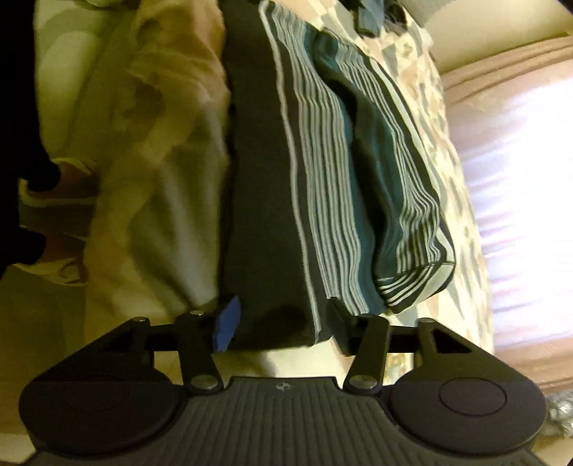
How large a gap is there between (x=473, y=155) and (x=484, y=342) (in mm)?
1337

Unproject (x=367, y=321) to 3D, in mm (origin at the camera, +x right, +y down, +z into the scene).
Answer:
(31, 27, 93)

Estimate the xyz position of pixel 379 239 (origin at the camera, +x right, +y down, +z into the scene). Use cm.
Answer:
(10.9, -0.7, 29.2)

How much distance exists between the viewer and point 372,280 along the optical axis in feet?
0.927

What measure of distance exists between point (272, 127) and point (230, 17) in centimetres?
16.0

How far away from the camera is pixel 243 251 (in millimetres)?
167

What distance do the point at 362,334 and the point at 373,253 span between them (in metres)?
0.217

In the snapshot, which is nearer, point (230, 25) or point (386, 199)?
point (230, 25)

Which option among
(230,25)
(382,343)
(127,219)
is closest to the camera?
(382,343)

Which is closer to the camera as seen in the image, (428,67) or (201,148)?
(201,148)

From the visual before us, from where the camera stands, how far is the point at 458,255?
67.4 centimetres

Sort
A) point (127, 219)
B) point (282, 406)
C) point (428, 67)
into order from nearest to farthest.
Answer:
point (282, 406)
point (127, 219)
point (428, 67)

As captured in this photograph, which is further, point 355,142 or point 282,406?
point 355,142

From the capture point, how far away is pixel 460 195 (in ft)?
2.996

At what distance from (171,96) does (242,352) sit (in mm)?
179

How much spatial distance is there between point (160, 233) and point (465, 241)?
3.294 ft

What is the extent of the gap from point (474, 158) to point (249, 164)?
1996mm

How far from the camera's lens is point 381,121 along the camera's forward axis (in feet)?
1.036

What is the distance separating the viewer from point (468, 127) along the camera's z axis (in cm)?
151.5

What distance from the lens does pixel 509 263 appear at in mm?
1310

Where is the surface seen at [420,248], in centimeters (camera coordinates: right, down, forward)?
(17.7, 0.3, 31.5)

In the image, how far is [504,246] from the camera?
4.407ft

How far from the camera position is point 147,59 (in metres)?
0.150
